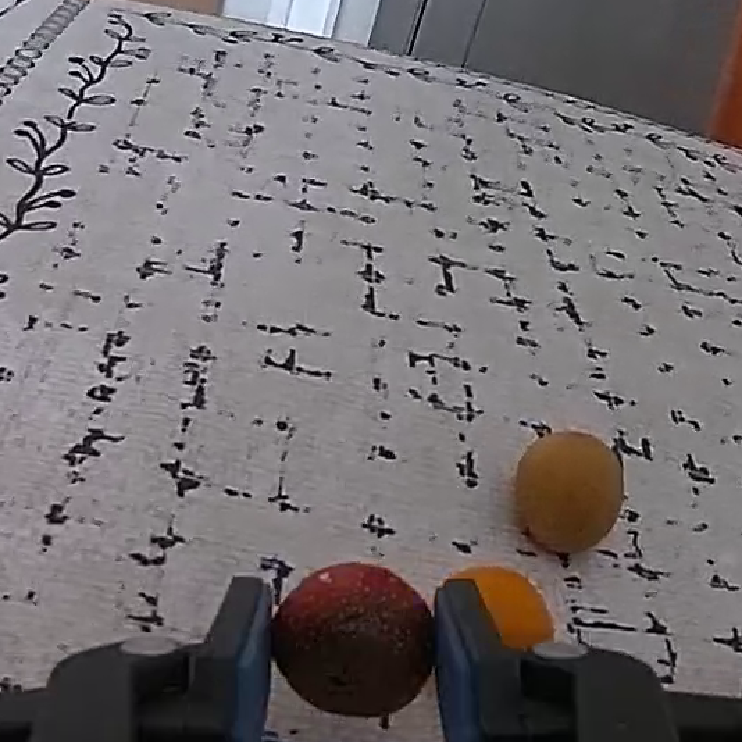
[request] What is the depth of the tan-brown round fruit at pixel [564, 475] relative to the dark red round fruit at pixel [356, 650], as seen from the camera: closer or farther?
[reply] farther
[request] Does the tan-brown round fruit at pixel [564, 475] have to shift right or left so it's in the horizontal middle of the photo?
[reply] left
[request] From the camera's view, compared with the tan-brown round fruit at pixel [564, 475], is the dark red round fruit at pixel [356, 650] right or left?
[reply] left
